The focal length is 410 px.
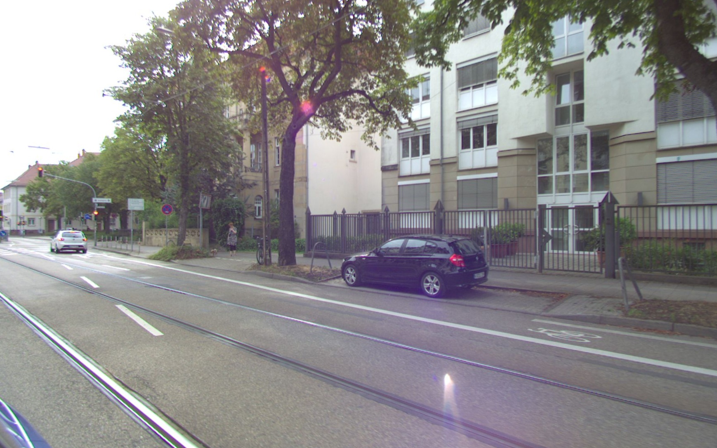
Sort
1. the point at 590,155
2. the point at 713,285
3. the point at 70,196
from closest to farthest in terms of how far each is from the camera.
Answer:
the point at 713,285
the point at 590,155
the point at 70,196

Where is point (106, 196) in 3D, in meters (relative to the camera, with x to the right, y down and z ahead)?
(-26.75, -2.82, 42.78)

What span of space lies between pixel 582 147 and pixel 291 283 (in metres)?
15.5

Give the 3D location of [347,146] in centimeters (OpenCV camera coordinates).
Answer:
(-88, -611, 3315)

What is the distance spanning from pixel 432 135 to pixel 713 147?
11.4 meters

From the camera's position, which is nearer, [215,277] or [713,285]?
[713,285]

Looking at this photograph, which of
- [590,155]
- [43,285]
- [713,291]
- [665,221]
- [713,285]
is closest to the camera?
[713,291]

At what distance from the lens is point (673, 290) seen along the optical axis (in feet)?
32.7

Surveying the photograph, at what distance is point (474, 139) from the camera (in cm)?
2592

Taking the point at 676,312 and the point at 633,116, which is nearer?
the point at 676,312

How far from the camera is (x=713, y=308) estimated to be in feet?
23.2

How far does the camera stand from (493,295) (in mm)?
10189

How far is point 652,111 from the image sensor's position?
15807 mm

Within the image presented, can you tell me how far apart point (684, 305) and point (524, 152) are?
41.2ft

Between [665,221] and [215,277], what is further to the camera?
[665,221]

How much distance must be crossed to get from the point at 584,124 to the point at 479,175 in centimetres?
486

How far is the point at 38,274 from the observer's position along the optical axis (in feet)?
46.5

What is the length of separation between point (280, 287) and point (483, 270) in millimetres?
5586

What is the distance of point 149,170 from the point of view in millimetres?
46055

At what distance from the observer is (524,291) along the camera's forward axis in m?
10.1

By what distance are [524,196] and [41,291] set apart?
60.1 feet

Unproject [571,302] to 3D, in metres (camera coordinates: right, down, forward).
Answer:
(4.47, 1.60, 8.82)

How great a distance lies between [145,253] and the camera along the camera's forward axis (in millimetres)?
27537
